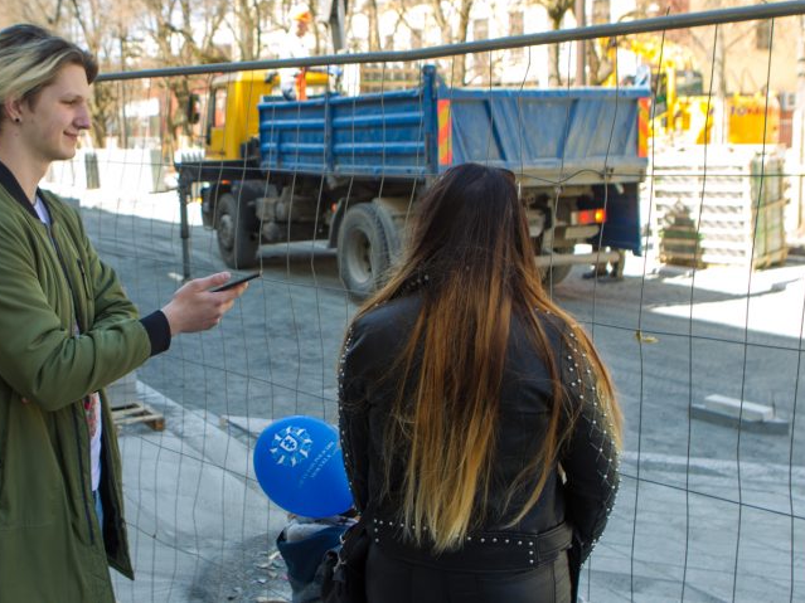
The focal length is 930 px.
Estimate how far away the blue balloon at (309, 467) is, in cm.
265.6
